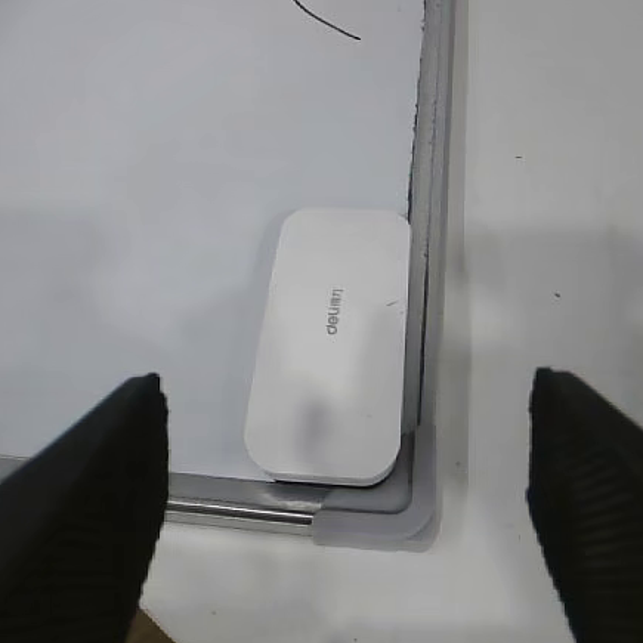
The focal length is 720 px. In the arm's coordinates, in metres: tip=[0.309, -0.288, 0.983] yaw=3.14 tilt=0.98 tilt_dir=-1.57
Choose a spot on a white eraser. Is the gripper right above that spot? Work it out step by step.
White eraser: at (330, 340)
Where the gripper would land: (342, 599)
Error right in the image: about -0.004 m
Error up in the image: about 0.095 m
Image right, in the arm's axes = (cos(yaw), sin(yaw)) = (cos(3.14), sin(3.14)) = (-1.000, 0.002)
Image up, in the arm's axes = (-sin(yaw), cos(yaw)) = (-0.002, -1.000)
Move = error right * image right + error up * image up = -0.004 * (-1.000, 0.002) + 0.095 * (-0.002, -1.000) = (0.004, -0.095) m
New position = tip + move = (0.309, -0.288) + (0.004, -0.095) = (0.313, -0.383) m
Distance to move = sqrt(0.004^2 + (-0.095)^2) = 0.095 m
Lined up (within 0.02 m)? 0.095 >= 0.02, so no
